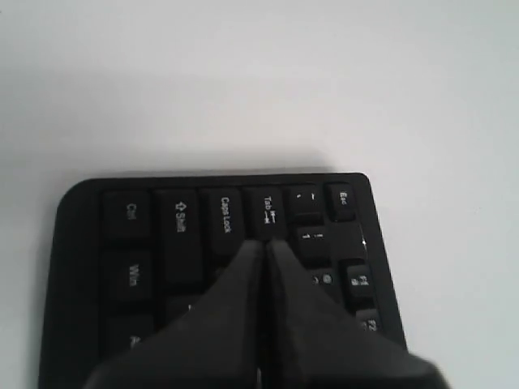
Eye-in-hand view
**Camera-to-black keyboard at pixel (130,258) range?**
I'd estimate 0.15 m.

